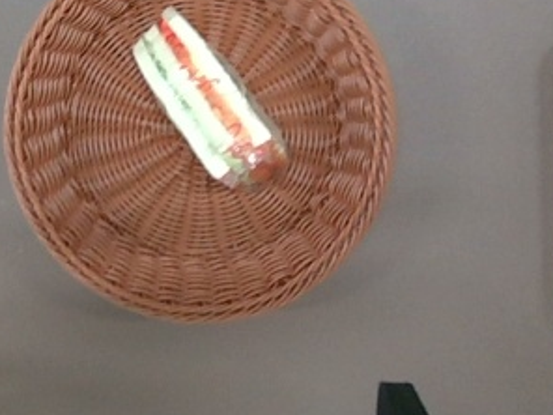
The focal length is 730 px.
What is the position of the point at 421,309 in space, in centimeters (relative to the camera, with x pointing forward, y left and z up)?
(63.9, -12.3, -8.6)

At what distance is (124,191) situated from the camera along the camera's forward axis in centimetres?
58.7

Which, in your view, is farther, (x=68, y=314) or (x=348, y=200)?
(x=68, y=314)

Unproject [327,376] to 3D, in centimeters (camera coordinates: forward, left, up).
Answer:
(64.7, -4.3, -14.6)

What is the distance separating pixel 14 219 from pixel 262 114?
9.77 inches

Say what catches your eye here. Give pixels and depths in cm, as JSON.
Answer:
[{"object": "basket", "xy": [70, 189], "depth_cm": 57.6}]

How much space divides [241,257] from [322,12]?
20.6cm

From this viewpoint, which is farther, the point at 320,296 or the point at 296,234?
the point at 320,296

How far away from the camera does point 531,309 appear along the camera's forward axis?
2.117 ft

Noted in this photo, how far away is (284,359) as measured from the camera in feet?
2.10

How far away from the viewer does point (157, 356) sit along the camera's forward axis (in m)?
0.63

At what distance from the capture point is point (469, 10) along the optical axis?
58.7 cm

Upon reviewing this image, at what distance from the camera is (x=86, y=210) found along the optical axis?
0.58 m

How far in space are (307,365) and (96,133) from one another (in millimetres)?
269

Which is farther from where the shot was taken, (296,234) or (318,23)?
(296,234)

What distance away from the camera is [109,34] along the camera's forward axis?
1.835 ft

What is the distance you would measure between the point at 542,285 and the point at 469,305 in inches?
2.53

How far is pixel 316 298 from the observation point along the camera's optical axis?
0.63 meters
